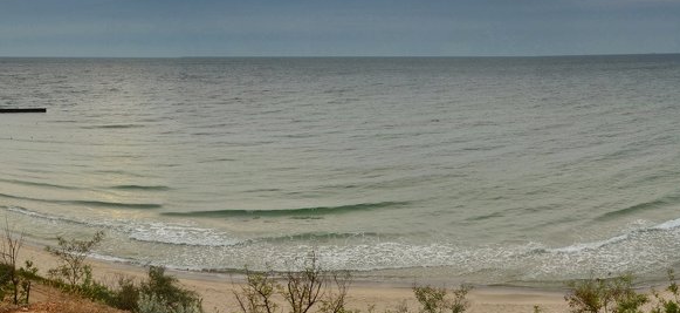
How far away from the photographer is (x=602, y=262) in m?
23.4

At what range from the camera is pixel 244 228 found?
3002 cm

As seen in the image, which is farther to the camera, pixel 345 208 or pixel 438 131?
pixel 438 131

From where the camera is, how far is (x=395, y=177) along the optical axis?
38.4 m

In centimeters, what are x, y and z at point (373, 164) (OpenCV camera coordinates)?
(222, 51, 4264)

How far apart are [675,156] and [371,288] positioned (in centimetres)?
2742

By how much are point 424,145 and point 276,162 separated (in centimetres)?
1108

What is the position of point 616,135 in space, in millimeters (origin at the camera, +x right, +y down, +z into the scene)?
(21818, -1663, 51780)

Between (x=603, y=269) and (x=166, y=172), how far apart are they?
27.9 metres

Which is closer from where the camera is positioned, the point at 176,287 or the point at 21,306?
the point at 21,306

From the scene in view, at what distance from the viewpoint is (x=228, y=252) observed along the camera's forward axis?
26.9 m

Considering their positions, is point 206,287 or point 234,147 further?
point 234,147

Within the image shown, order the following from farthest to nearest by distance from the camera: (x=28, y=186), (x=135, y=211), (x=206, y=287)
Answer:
1. (x=28, y=186)
2. (x=135, y=211)
3. (x=206, y=287)

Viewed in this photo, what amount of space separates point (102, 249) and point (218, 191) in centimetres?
969

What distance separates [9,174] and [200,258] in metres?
22.5

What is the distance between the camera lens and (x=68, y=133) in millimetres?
65251

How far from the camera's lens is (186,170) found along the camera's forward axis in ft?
143

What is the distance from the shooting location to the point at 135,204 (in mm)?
35087

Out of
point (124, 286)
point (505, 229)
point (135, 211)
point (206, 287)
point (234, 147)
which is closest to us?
point (124, 286)

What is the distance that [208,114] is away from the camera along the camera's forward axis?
80.9 meters

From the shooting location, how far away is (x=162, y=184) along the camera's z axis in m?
39.3

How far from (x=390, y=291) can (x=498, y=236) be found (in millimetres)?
6710

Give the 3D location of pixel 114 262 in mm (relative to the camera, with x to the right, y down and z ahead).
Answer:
(-7822, 3752, 26305)
